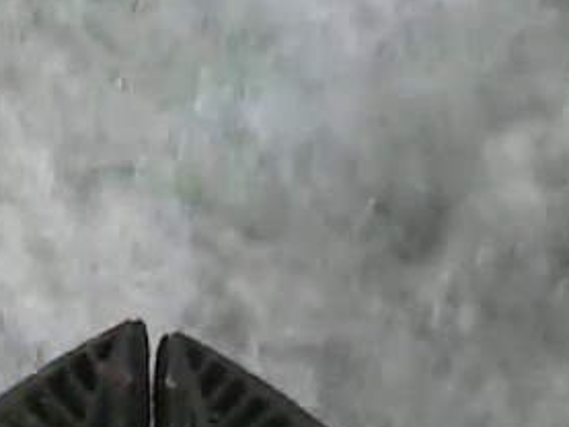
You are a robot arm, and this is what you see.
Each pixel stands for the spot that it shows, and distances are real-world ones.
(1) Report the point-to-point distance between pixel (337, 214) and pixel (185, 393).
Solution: Approximately 0.054 meters.
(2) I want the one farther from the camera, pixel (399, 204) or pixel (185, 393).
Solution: Pixel (399, 204), it's more distant.
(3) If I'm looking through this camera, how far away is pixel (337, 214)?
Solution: I'd say 0.161 meters.
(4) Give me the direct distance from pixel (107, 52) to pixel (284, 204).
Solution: Roughly 0.040 meters.
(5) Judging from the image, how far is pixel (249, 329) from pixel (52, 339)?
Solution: They're about 0.034 meters apart.
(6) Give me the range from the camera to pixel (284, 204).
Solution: Looks like 0.160 meters.
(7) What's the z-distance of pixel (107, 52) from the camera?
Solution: Around 0.153 meters.
